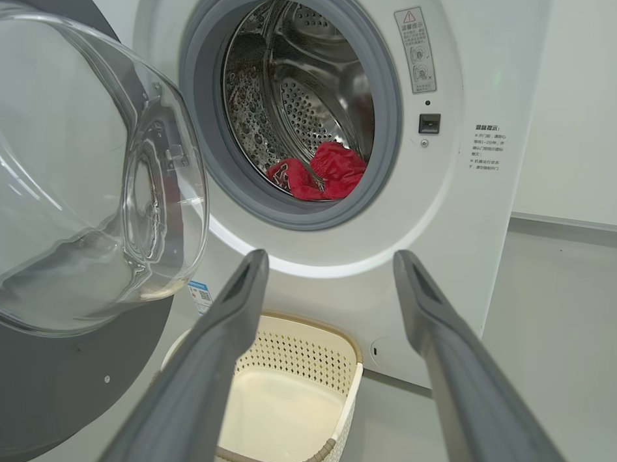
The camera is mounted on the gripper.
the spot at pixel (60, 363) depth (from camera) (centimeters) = 26
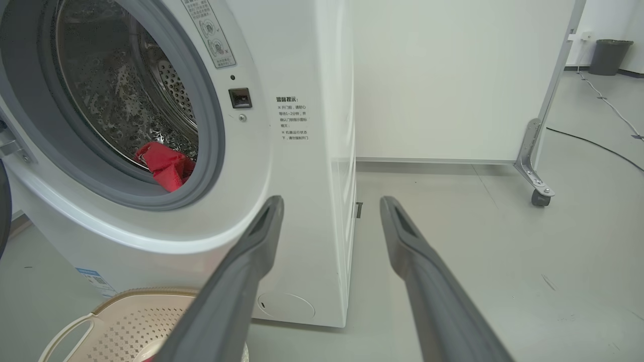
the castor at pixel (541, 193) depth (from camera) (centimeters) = 73
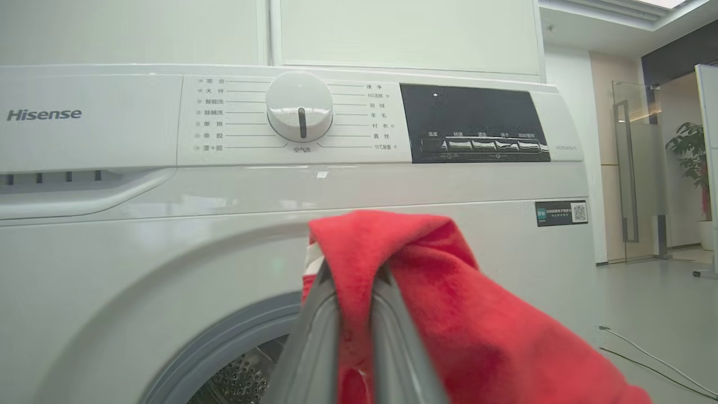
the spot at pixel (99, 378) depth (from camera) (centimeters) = 19
